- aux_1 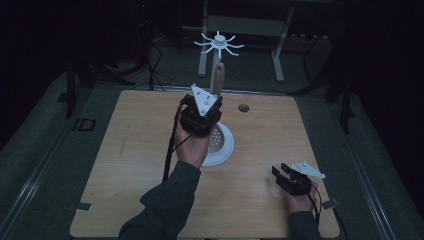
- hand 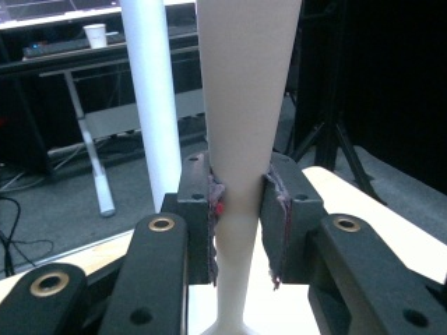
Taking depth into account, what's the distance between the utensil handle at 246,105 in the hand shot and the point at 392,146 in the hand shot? Approximately 62.2 inches.
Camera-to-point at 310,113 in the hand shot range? Maybe 64.9 inches.
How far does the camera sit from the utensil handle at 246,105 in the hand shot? Approximately 2.9 inches.
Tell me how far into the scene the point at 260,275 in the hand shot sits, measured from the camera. About 17.2 inches.
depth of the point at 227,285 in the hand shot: Maybe 5.6 inches.
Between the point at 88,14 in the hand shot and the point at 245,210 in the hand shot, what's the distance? It comes to 71.4 inches.
